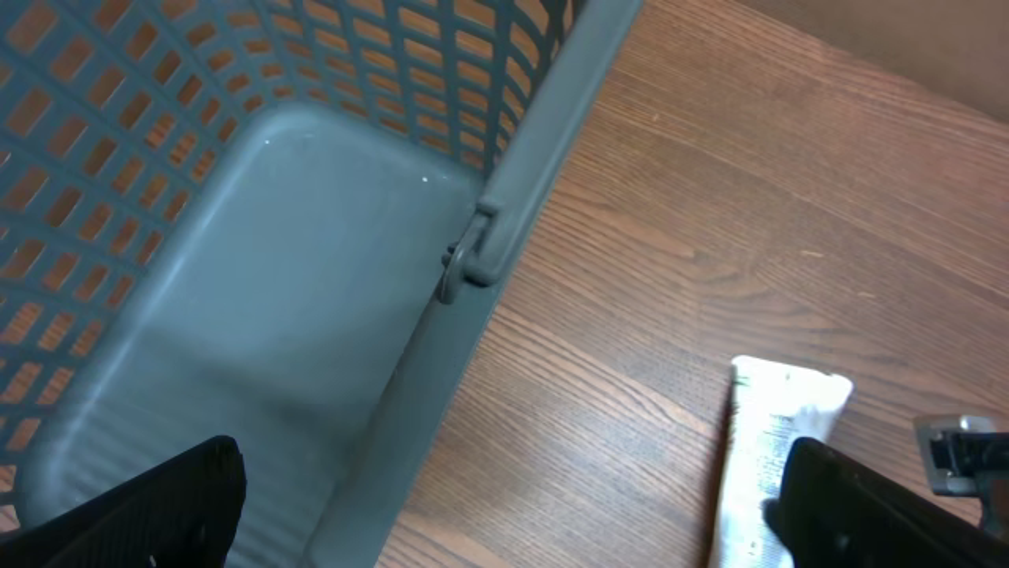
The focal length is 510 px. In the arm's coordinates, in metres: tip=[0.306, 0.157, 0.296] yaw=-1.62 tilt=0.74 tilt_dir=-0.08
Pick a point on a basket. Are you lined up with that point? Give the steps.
Basket: at (281, 158)
Spot straight below the gripper: (494, 442)
Offset right in the image ≈ -0.178 m
Offset up in the image ≈ 0.221 m
Image right, in the arm's axes = (cos(yaw), sin(yaw)) = (cos(-1.62), sin(-1.62)) = (-0.049, -0.999)
Image up, in the arm's axes = (-sin(yaw), cos(yaw)) = (0.999, -0.049)
Move = offset right * image right + offset up * image up = -0.178 * (-0.049, -0.999) + 0.221 * (0.999, -0.049) = (0.230, 0.167) m
New position = tip + move = (0.306, 0.157) + (0.230, 0.167) = (0.536, 0.324) m
Distance to move = sqrt(0.230^2 + 0.167^2) = 0.284 m
Lined up (within 0.02 m)? 0.284 >= 0.02, so no
